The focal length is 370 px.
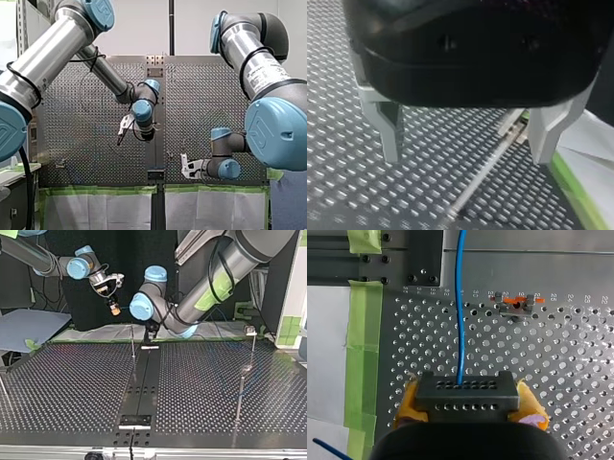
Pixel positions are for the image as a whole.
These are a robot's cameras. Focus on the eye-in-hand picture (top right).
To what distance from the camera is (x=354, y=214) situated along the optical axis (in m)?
0.305

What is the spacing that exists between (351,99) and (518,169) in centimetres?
23.6

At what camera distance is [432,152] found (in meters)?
0.439

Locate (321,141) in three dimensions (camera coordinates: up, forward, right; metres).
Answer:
(-0.026, 0.356, -0.136)

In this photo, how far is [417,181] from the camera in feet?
1.246

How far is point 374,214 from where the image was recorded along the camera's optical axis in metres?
0.316

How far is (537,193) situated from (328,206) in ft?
0.902

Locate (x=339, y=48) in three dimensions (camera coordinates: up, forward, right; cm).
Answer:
(9.5, 52.9, -17.3)

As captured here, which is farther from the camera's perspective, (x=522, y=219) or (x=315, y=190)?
(x=522, y=219)

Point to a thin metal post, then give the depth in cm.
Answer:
(483, 173), 45.4 cm

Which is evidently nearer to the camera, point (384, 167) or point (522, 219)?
point (384, 167)

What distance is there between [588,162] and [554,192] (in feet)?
0.576

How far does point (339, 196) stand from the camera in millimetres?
313

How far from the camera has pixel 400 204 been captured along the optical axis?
34.2 cm

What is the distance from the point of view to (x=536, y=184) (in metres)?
0.497

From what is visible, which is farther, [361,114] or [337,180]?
[361,114]

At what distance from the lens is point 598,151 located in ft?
2.343

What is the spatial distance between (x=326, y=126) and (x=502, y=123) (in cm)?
30.1
